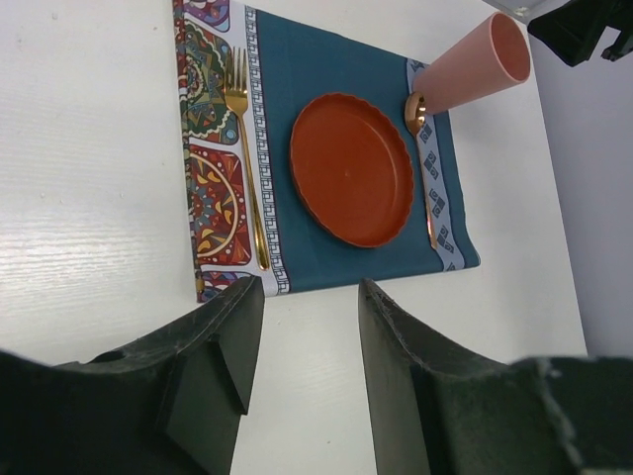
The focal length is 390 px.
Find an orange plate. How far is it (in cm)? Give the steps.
Location: (352, 172)
Edges: (316, 98), (388, 241)
Size in pixels = √((388 - 316)² + (241 - 98)²) = 160 px
Physical size ≈ 17.7 cm
Distance from the camera = focal length · physical size / size in pixels = 390 · 17.7 / 160 = 43.1 cm
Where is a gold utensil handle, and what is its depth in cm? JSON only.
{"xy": [260, 237], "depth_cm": 36.2}
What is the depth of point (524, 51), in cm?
47.9
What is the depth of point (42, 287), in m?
0.267
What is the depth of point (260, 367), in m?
0.351
